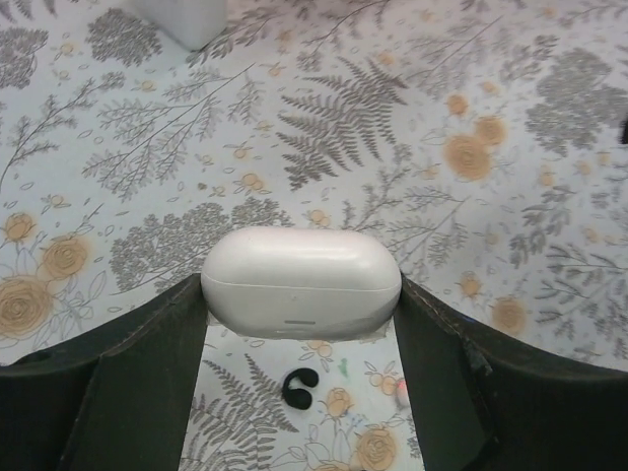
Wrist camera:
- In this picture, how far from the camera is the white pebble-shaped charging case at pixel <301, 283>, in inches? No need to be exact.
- 5 inches
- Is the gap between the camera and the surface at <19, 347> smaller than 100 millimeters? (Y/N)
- N
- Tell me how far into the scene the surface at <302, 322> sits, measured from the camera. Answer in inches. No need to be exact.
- 5 inches
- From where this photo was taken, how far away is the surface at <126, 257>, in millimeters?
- 276 millimeters
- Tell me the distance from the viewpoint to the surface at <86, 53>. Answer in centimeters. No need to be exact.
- 32 centimeters
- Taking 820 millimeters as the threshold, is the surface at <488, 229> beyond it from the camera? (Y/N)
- N
